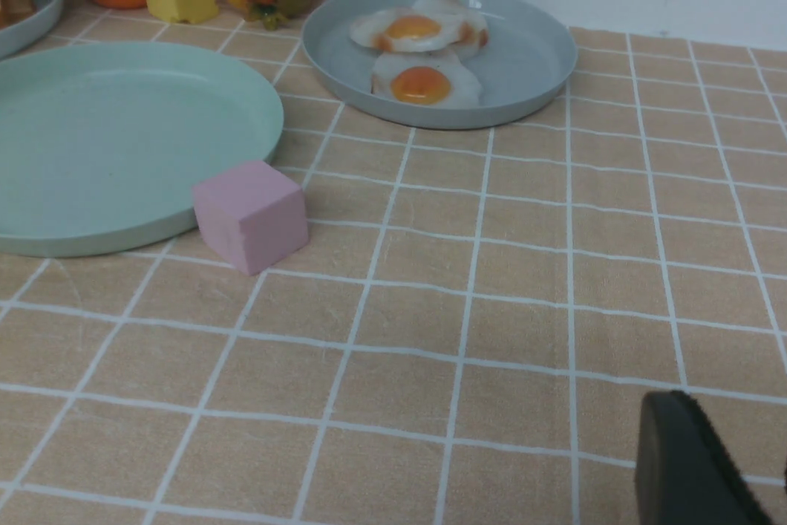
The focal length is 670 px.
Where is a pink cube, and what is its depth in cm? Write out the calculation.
Location: (251, 214)
Opposite edges: (204, 239), (303, 194)
Size in the image = √((303 − 204)² + (239 − 194)²) = 109 px
Real size ≈ 5.2 cm
Depth = focal length × real size ÷ size in the image = 670 × 5.2 ÷ 109 = 32.0 cm
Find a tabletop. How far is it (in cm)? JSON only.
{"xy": [503, 296], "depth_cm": 31.5}
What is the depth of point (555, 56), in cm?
47.9
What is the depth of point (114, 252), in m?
0.32
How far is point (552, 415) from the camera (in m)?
0.27
